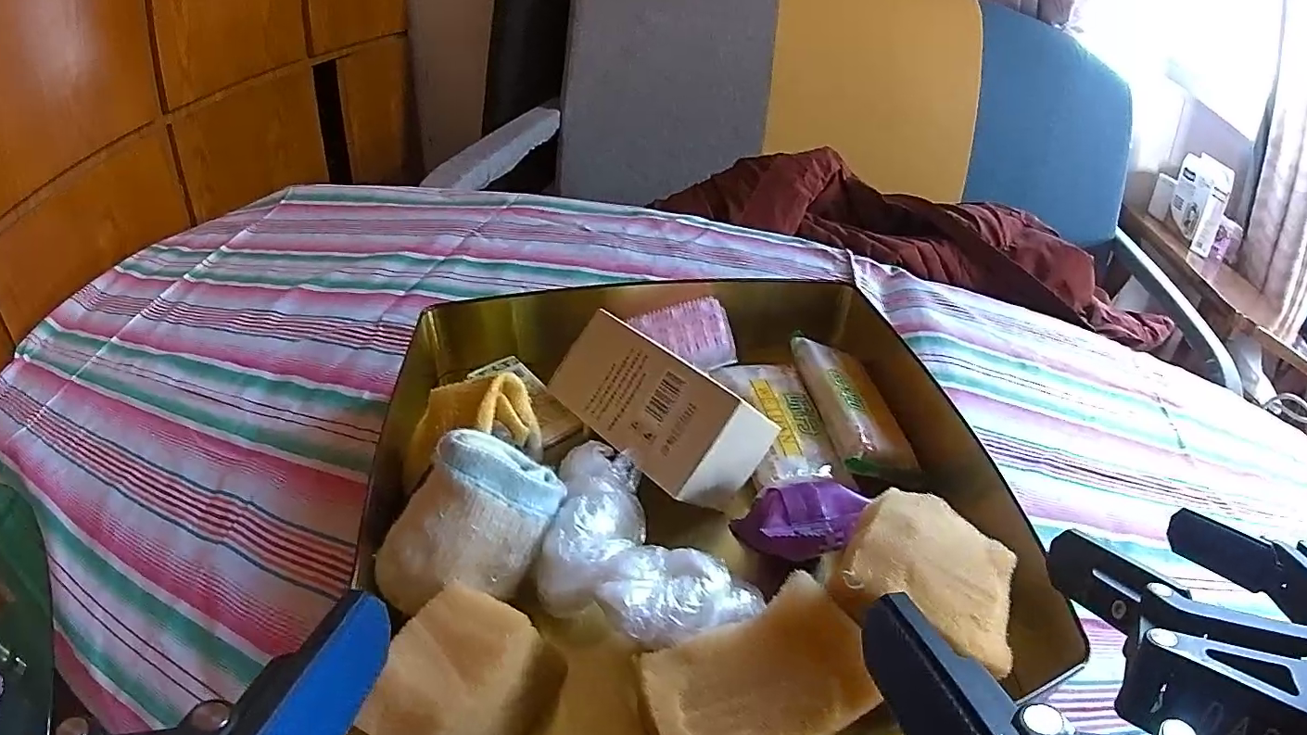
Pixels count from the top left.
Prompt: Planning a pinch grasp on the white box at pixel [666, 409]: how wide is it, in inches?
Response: 1.9in

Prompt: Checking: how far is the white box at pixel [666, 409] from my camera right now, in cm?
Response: 24.4cm

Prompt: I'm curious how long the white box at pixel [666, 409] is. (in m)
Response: 0.107m

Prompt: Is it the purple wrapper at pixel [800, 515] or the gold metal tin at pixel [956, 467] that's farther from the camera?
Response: the gold metal tin

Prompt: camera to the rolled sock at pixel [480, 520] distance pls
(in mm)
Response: 196mm

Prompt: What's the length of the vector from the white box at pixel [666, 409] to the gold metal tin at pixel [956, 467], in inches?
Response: 6.0in

